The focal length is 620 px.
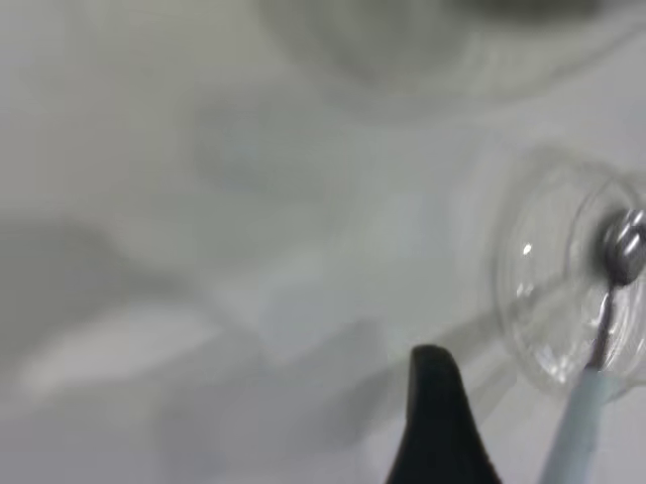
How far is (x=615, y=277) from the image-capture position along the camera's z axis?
0.247 metres

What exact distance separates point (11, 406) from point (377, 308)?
0.324 feet

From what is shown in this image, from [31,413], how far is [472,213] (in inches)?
5.63

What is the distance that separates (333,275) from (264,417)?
4.4 centimetres

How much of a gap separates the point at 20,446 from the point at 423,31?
16.2cm

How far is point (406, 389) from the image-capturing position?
0.622 ft

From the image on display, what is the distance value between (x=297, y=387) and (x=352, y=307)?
2.8 cm

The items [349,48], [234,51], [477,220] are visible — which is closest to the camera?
[234,51]

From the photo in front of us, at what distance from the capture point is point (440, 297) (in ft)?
0.655

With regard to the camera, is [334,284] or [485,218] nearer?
[334,284]

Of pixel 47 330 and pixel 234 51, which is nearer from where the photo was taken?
pixel 47 330

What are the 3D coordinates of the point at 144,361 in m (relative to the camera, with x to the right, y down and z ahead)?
(-0.044, 0.027, 0.149)

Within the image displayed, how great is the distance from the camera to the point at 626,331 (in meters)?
0.249

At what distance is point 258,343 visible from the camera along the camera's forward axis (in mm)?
165

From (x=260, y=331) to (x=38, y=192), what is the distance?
64 millimetres

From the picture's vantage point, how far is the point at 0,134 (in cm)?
13.3

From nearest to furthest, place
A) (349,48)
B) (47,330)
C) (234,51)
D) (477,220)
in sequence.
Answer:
1. (47,330)
2. (234,51)
3. (349,48)
4. (477,220)

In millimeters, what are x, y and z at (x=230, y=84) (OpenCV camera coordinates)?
(-26, -43, 162)

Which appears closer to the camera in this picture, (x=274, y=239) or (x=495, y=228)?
(x=274, y=239)

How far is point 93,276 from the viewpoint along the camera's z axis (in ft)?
0.469

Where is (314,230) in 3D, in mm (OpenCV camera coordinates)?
(-4, -5, 175)

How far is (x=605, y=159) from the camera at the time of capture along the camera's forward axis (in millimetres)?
249

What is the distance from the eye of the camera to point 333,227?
0.179m
